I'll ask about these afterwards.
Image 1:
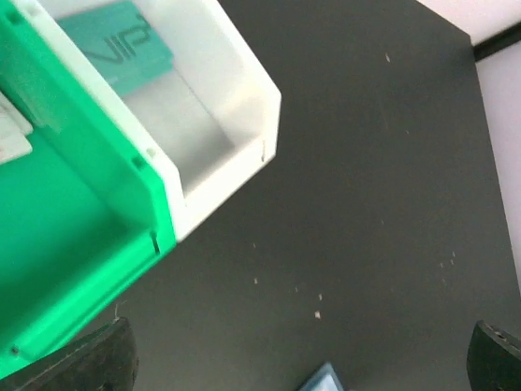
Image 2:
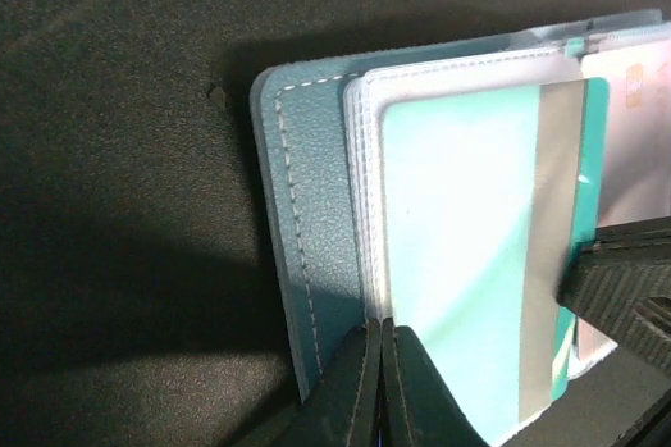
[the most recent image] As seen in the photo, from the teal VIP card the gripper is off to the left.
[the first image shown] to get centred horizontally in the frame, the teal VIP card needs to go right.
